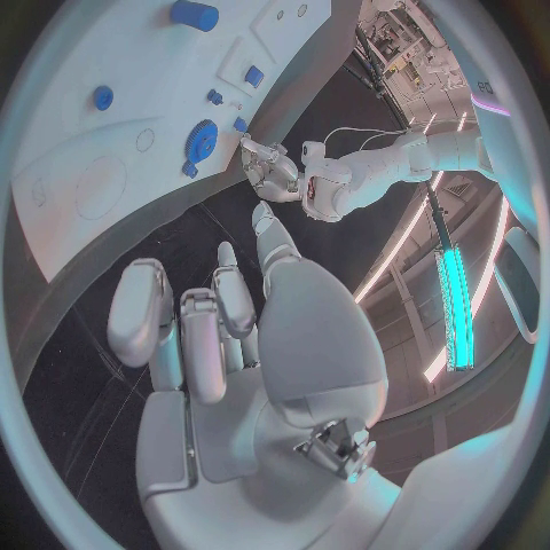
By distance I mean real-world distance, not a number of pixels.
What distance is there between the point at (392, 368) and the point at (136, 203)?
3371 millimeters
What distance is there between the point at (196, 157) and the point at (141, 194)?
96 millimeters
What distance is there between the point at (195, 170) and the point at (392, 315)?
3164 millimeters
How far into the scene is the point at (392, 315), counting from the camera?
2235 millimeters
